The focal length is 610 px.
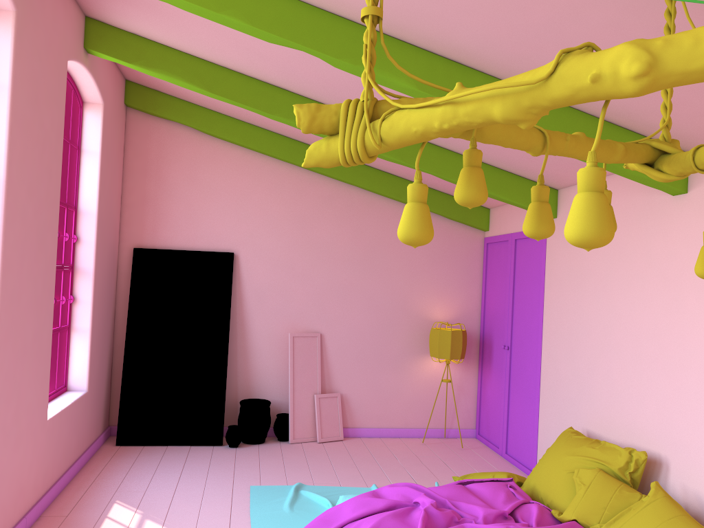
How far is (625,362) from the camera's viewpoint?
15.8ft

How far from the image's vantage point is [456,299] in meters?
7.80

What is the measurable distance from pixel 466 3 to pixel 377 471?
460 centimetres

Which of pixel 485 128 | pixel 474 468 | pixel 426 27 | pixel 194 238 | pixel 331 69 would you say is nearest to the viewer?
pixel 485 128

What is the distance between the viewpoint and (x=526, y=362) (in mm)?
6540

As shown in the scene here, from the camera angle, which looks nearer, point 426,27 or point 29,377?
point 426,27

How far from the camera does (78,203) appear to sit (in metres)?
6.07

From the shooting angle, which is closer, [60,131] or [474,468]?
[60,131]

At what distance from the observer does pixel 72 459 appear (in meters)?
5.63

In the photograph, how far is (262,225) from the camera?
740 cm

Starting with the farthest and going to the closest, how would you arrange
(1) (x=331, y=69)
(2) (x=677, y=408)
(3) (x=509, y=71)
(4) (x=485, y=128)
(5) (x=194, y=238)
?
1. (5) (x=194, y=238)
2. (1) (x=331, y=69)
3. (2) (x=677, y=408)
4. (3) (x=509, y=71)
5. (4) (x=485, y=128)

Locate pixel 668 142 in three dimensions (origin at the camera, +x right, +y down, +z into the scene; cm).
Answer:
(119, -48, 230)

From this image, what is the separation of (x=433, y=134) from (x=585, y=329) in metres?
4.35

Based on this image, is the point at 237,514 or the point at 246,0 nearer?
the point at 246,0

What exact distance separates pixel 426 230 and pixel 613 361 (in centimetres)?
394

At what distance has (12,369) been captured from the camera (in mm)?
4069

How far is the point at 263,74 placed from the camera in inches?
212

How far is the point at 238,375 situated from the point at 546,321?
362 cm

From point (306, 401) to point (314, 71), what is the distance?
3.96 metres

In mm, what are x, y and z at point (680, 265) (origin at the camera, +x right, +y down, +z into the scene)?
(2295, -37, 4261)

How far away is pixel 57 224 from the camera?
485 cm

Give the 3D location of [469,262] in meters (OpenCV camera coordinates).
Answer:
(1.51, -0.11, 7.83)

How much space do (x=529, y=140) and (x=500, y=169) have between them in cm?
412
